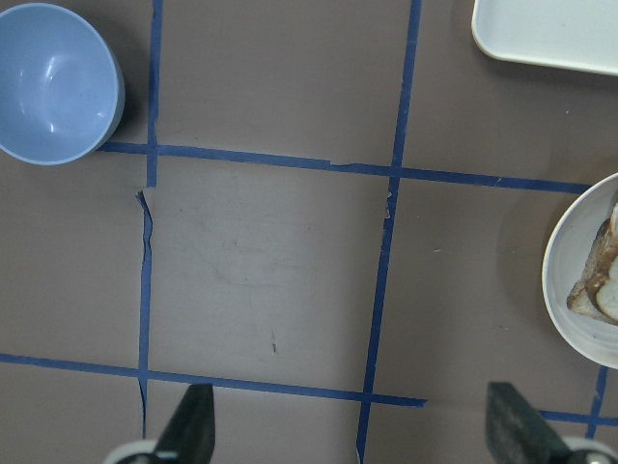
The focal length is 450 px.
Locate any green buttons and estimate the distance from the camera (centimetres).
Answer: The camera can't see the green buttons from here.
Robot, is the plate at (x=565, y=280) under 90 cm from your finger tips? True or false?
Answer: True.
